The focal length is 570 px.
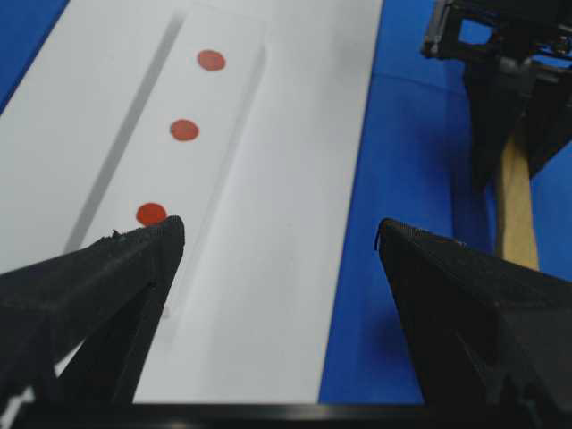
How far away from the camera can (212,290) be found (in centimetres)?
32.0

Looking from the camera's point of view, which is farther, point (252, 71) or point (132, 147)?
point (252, 71)

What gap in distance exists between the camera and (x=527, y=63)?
0.327 m

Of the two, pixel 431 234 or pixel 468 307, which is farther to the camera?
pixel 431 234

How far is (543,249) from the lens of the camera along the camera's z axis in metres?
0.373

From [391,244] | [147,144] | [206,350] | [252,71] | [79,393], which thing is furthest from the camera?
[252,71]

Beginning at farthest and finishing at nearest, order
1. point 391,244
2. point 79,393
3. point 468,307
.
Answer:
point 391,244
point 79,393
point 468,307

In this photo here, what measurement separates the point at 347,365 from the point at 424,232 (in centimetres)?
18.7

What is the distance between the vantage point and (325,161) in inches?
14.88

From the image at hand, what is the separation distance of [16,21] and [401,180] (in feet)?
0.949

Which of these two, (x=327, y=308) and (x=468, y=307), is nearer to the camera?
(x=468, y=307)

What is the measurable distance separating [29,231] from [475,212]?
10.97 inches

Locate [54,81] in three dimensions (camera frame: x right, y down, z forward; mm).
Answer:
(-146, -85, 373)

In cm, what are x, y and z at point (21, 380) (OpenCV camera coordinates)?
(-4.1, 2.7, 9.0)

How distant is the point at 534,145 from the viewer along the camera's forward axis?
1.161 ft

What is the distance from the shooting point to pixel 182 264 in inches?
12.09

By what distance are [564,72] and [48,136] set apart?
315mm

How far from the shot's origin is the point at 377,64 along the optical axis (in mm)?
432

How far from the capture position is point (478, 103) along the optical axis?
0.350 meters

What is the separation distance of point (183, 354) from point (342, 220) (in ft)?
0.420

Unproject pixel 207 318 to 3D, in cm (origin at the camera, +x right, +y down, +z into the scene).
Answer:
(-3.8, 5.9, 31.2)

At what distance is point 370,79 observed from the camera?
427 millimetres

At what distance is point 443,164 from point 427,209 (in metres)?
0.041
